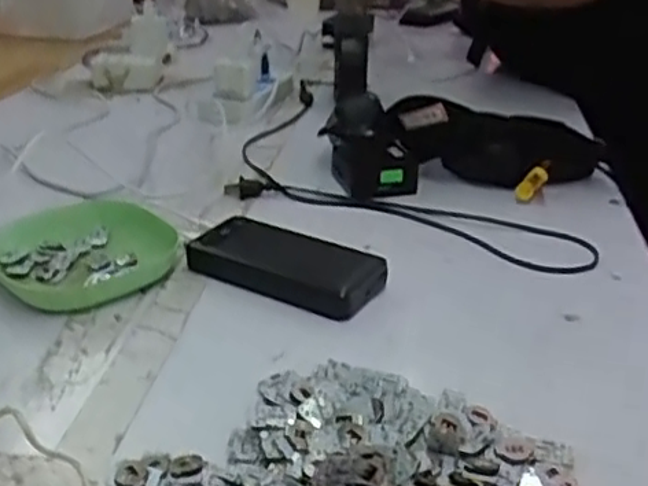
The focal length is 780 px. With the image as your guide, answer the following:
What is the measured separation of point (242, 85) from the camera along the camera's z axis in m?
1.02

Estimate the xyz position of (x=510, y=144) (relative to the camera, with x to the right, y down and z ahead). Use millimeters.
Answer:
(195, -103, 822)

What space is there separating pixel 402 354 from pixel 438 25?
1199mm

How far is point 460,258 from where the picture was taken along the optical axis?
682mm

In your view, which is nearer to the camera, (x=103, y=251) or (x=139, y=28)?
(x=103, y=251)

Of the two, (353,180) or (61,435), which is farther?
(353,180)

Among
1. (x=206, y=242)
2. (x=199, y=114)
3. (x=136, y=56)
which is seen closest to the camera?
(x=206, y=242)

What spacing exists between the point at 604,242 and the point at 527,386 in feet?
0.50

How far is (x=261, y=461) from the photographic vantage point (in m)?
0.44

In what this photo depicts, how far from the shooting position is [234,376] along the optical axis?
51.6cm

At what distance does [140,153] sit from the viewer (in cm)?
86.5

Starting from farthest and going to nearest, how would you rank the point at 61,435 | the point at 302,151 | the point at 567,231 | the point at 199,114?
the point at 199,114 → the point at 302,151 → the point at 567,231 → the point at 61,435

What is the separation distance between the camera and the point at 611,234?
2.352 feet

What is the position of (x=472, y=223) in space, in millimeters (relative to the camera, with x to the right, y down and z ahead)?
(140, -19, 737)

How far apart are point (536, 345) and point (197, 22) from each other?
3.418 ft

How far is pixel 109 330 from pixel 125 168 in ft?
0.87

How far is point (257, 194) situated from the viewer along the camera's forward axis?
0.80 meters

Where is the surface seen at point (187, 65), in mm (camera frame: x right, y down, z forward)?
(-243, -316, 1383)

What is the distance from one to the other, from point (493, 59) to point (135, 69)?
59.7cm

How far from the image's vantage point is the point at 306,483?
16.14 inches

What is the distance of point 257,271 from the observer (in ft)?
2.02

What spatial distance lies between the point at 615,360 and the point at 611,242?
4.73 inches

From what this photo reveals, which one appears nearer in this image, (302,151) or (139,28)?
(302,151)
